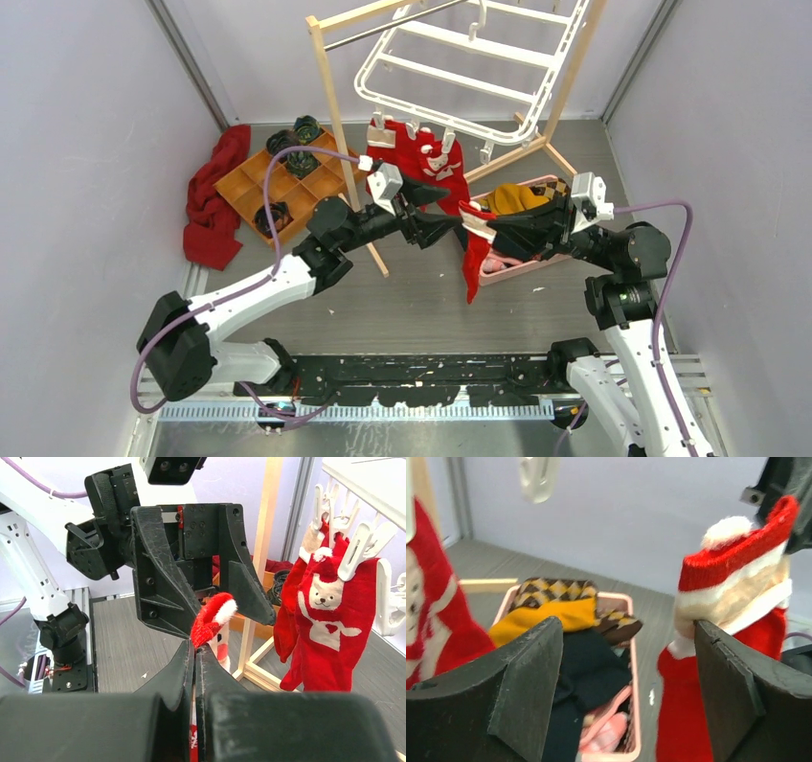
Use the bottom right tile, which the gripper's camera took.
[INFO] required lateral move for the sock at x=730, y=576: right
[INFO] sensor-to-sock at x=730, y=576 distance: 13 cm
